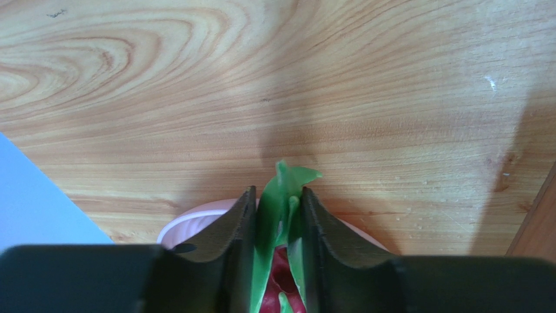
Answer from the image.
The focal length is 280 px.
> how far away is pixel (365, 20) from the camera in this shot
Depth: 10.5 centimeters.
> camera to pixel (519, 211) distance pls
Around 14.5 centimeters.
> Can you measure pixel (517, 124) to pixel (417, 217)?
Estimated: 7.1 centimeters.
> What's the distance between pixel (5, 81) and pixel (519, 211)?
Somewhere around 30.7 centimeters.
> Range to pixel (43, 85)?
It's about 16.9 centimeters away.
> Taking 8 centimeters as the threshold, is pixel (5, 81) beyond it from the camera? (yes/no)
yes
